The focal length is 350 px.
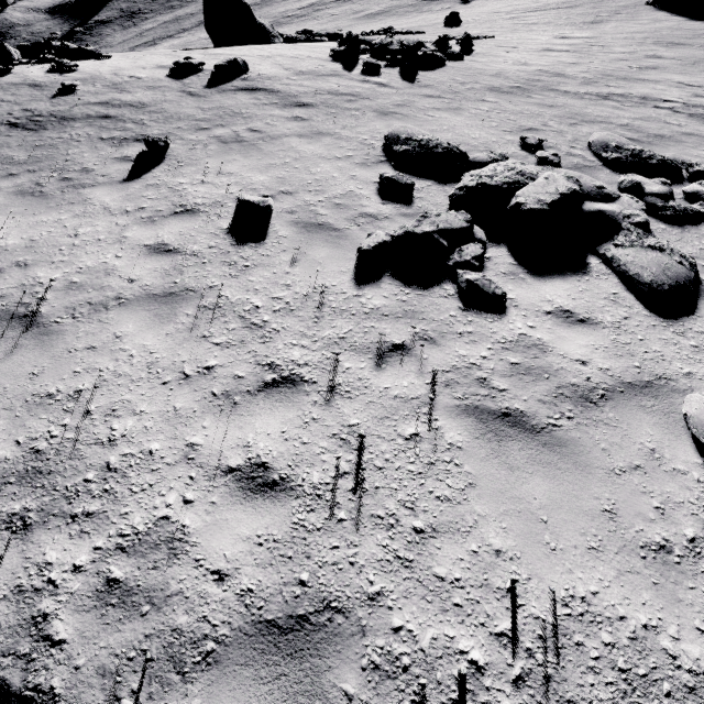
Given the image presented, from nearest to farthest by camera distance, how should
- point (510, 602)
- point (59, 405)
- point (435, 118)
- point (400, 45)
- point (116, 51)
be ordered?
point (510, 602) < point (59, 405) < point (435, 118) < point (400, 45) < point (116, 51)

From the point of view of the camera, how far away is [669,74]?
12.2m

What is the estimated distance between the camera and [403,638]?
8.21 feet

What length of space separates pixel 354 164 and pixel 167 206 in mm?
3715

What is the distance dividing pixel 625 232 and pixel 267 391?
6067 millimetres

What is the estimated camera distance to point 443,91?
1072 centimetres

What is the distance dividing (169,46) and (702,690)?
7801cm

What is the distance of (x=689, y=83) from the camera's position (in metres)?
11.6

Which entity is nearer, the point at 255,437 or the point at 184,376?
the point at 255,437

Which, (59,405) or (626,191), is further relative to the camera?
(626,191)

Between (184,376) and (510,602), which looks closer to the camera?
(510,602)

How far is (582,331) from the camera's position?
174 inches

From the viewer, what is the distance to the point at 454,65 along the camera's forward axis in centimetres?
1287

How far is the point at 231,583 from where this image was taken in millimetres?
2678

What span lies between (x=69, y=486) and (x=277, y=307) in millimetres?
2792

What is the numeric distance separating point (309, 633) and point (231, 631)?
0.55m

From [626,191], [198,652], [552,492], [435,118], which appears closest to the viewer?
[198,652]

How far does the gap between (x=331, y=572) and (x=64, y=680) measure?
6.07ft

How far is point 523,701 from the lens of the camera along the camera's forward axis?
2.33m

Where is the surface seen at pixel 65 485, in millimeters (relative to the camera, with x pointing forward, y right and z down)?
(3146, -2561, 1195)

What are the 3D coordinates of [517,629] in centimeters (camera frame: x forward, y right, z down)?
(256, 120, 202)

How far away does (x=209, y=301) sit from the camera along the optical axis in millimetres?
4703

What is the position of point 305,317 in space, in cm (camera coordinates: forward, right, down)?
(452, -60, -44)
